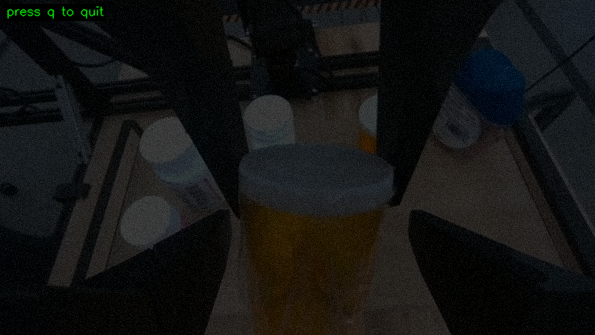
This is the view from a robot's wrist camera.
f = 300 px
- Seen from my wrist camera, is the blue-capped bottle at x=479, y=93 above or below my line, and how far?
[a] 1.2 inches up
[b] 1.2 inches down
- [a] 1.2 inches up
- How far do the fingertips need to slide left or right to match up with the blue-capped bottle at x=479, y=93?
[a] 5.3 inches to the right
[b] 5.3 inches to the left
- [a] 5.3 inches to the right
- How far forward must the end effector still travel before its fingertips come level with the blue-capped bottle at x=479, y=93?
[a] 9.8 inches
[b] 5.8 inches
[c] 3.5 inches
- [b] 5.8 inches
